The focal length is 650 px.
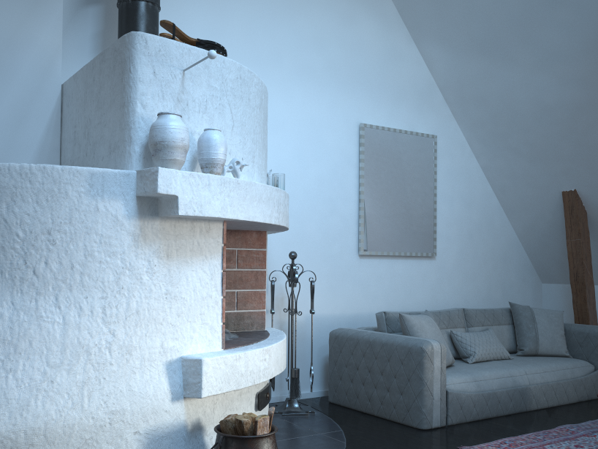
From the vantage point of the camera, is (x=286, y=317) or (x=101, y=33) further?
(x=286, y=317)

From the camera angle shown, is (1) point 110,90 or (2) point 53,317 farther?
(1) point 110,90

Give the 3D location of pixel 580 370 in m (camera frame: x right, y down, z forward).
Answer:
(2.40, 1.25, 5.60)

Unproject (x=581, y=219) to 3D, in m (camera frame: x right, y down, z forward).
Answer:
(2.68, -0.04, 6.29)

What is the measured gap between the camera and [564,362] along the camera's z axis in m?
5.58

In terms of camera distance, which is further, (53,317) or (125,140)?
(125,140)

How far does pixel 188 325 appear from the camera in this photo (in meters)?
3.37

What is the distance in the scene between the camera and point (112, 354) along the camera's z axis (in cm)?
306

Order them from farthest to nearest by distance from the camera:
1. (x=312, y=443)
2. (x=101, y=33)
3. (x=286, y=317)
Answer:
(x=286, y=317) > (x=101, y=33) > (x=312, y=443)

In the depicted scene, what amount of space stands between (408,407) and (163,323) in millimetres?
2097

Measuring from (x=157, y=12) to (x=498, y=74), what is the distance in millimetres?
3204

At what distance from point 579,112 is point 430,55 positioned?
4.80 ft

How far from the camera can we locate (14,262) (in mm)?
2956

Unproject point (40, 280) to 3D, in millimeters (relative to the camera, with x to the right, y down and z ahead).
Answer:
(-1210, 261, 2978)

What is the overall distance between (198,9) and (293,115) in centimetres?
115

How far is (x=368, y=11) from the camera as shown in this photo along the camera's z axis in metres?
6.06

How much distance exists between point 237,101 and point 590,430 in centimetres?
328

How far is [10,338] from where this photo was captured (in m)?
2.86

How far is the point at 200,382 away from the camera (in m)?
3.22

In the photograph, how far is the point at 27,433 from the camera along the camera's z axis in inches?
108

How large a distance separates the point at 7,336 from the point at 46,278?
0.31 meters

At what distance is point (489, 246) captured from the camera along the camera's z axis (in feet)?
22.6

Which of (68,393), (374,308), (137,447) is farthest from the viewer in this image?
(374,308)
